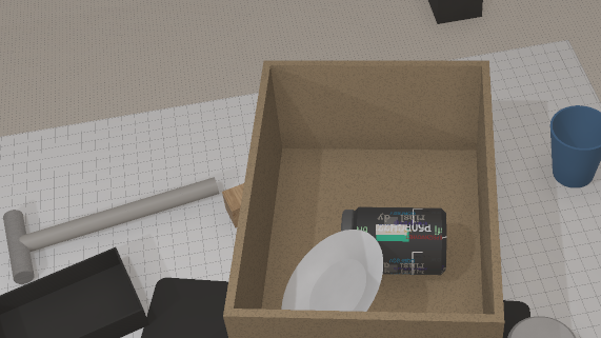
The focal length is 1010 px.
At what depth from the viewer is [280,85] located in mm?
1379

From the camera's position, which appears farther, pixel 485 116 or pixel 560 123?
pixel 560 123

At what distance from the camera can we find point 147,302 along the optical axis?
1.327 metres

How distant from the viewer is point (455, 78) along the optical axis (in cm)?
134.0

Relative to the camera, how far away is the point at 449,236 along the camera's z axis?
1.350m

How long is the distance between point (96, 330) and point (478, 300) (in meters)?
0.477

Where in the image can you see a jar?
(404, 237)

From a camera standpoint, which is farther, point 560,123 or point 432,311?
point 560,123

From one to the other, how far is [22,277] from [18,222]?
87 millimetres

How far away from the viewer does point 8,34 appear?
2.802m

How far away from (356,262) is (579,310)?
0.946 feet

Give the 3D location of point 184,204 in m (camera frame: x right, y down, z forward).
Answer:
(-0.162, 0.050, 1.429)

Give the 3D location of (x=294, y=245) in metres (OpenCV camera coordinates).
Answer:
(-0.008, 0.103, 1.362)

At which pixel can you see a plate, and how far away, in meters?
[337, 274], 1.253 meters

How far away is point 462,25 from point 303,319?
172.6 centimetres

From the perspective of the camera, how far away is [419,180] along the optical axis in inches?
55.79

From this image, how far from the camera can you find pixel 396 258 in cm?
126.3

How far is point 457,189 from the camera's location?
1.402m

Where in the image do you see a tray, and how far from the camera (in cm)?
[64, 315], 132.2 cm
